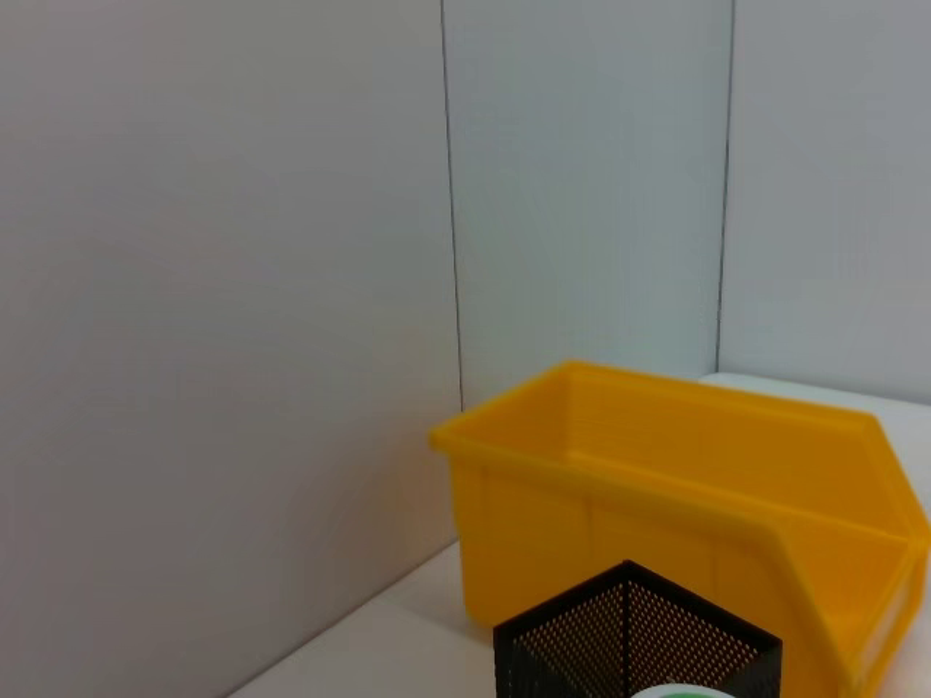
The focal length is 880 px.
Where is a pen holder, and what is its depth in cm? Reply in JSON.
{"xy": [633, 640], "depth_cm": 36.1}
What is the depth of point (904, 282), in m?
0.78
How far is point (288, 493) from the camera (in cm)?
47.1
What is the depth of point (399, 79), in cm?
48.8
